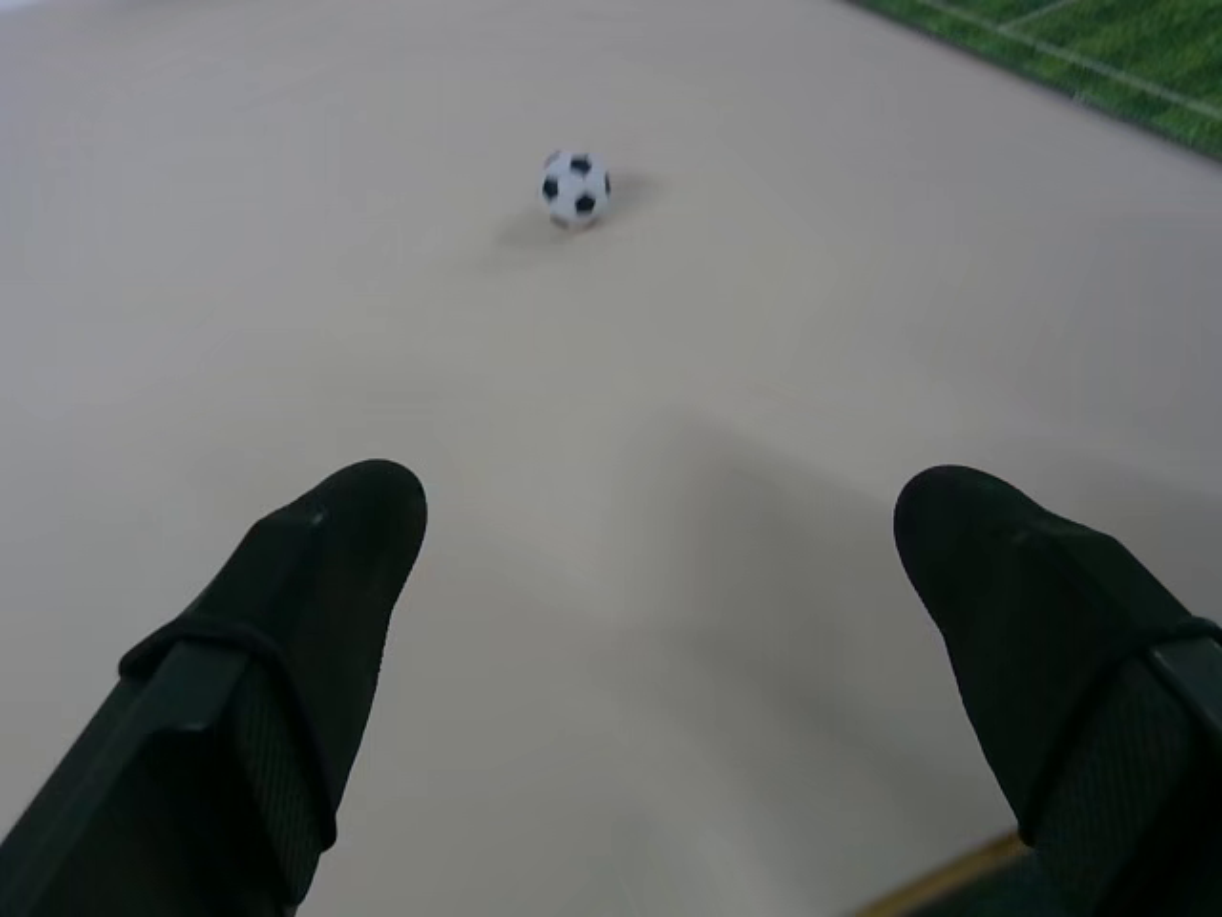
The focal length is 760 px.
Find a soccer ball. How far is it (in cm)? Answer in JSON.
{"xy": [573, 190], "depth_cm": 24.9}
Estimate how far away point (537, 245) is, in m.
0.242
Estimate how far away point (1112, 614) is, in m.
0.064
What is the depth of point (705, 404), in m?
0.179
